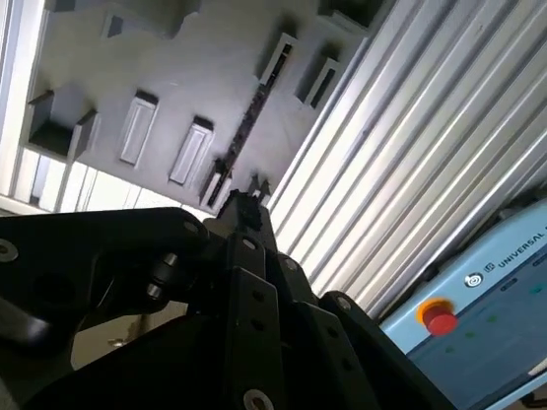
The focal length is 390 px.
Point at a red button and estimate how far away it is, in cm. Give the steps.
Location: (440, 320)
Endpoints: (432, 306), (446, 333)
Apparent size = √((446 - 432)² + (333 - 306)²) = 30 px
Real size ≈ 2.9 cm
Distance from the camera = focal length × real size / apparent size = 390 × 2.9 / 30 = 37.7 cm
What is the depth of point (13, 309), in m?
0.064
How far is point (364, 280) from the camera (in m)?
0.410
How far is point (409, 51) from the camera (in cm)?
29.3
